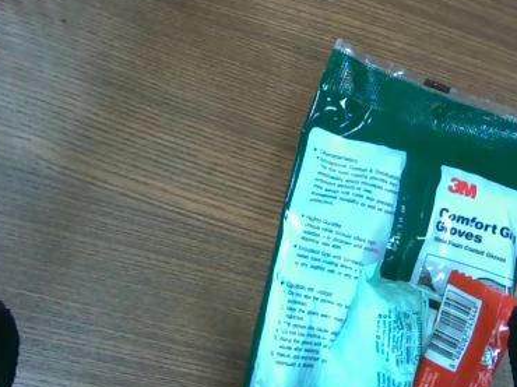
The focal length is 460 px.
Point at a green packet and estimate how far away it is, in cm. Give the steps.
Pixel: (417, 187)
Endpoints: (280, 225), (516, 280)
Apparent span = √((516 - 280)² + (280 - 225)²) = 242 px
Physical span ≈ 12.8 cm
Depth = focal length × physical span / apparent span = 460 × 12.8 / 242 = 24.3 cm
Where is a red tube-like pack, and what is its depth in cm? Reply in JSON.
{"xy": [465, 351], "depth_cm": 18.7}
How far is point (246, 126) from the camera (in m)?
0.235
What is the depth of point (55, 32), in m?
0.225
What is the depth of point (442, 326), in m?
0.192
